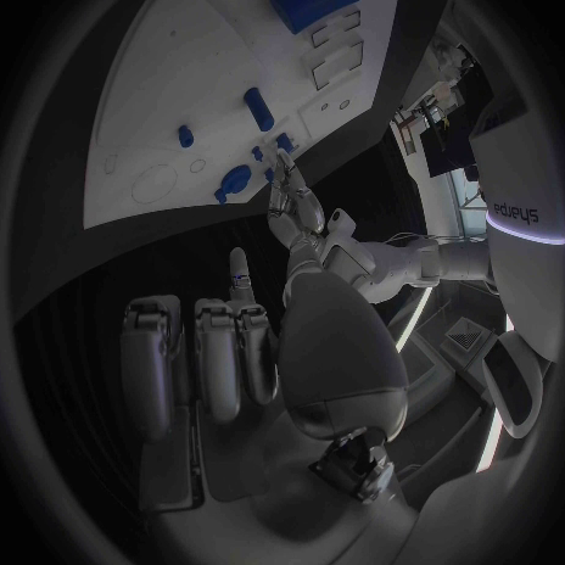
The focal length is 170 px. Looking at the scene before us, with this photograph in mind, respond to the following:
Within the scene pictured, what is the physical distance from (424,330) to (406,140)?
2639mm

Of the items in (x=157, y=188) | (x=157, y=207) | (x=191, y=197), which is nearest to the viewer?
(x=157, y=188)

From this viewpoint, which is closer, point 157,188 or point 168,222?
point 157,188

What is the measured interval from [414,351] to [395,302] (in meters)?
1.25

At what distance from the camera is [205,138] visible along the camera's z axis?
0.464 feet

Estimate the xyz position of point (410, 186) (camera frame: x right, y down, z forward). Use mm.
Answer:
(1434, -856, 1385)

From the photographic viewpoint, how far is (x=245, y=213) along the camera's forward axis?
556mm

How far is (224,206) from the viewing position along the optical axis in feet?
1.28

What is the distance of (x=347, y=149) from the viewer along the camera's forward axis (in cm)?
49.5

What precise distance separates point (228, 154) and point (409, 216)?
1.93 meters

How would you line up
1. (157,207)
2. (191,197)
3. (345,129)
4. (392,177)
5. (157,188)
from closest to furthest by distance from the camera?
(157,188)
(157,207)
(191,197)
(345,129)
(392,177)

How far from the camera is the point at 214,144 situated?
16.2 centimetres

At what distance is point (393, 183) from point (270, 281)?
5.033 ft

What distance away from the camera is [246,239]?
2.618 feet

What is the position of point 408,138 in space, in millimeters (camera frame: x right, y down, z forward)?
(2298, -2105, 2020)

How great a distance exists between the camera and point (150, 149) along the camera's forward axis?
0.363 feet

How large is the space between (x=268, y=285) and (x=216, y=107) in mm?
737

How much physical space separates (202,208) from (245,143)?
16.9 cm

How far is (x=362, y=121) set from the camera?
0.32 m

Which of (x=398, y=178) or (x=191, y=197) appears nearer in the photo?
(x=191, y=197)

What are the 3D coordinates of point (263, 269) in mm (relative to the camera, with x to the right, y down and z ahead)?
(-95, -52, 826)

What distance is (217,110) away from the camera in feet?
0.38

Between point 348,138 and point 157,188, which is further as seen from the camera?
point 348,138
